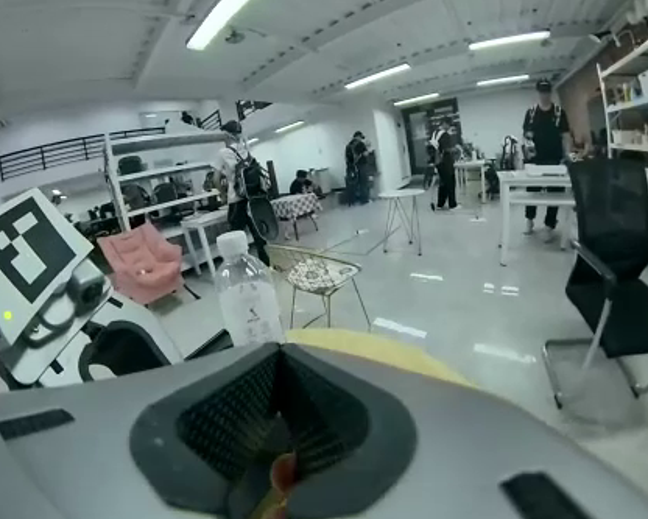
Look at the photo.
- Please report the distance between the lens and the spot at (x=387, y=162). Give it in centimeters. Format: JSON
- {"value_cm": 506.8}
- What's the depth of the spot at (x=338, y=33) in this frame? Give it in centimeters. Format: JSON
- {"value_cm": 220.0}
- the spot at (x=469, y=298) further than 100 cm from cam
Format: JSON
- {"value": true}
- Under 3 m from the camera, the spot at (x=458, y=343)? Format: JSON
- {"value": true}
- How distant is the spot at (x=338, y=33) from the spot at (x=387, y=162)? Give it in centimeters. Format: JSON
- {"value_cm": 316.4}
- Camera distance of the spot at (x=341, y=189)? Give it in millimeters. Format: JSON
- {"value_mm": 5332}
